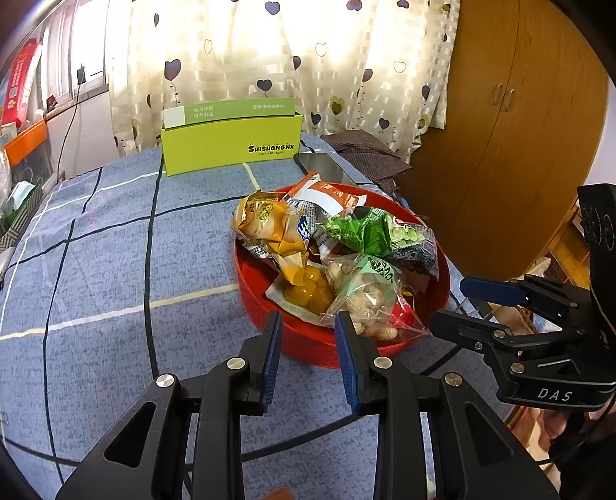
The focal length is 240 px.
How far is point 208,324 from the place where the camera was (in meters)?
0.20

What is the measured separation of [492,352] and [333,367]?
0.12 metres

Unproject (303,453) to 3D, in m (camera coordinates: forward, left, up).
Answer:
(0.133, 0.002, -0.147)

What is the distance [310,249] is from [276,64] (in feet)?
2.10

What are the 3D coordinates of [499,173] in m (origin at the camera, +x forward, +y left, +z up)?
(0.609, -0.712, 0.312)

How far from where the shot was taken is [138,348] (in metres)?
0.17

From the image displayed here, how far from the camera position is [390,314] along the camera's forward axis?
0.15 meters

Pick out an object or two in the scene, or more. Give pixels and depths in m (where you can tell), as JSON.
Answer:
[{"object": "lime-green box", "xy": [231, 142], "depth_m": 0.385}, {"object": "green pea packet", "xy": [377, 231], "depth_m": 0.186}, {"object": "red bowl", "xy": [308, 350], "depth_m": 0.163}, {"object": "yellow packet", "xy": [266, 223], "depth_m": 0.178}, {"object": "wooden wardrobe", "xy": [520, 135]}]

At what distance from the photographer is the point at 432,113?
0.75m

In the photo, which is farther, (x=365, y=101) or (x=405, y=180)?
(x=405, y=180)

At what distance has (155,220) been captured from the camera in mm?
284

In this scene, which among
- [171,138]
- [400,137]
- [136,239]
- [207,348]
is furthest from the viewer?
[400,137]

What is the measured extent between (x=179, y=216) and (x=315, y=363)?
0.857 feet

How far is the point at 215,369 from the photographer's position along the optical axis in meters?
0.07

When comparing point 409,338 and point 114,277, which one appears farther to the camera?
point 114,277

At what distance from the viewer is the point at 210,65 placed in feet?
1.51

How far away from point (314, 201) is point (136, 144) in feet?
2.08

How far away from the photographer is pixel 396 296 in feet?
0.52
